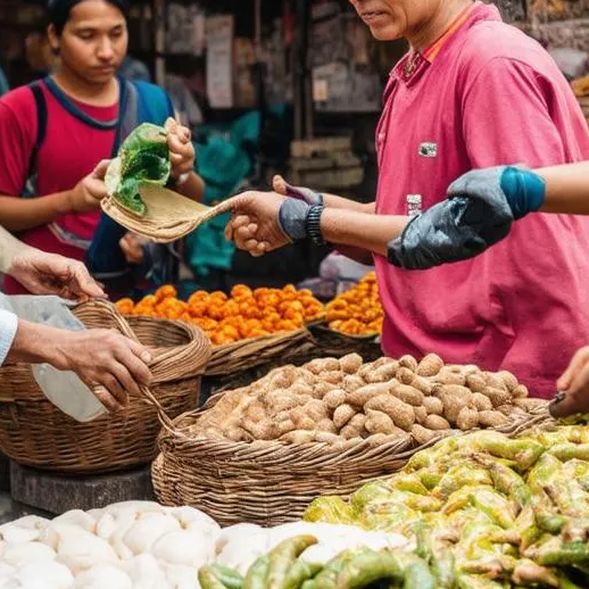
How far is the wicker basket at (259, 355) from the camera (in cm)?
487.9
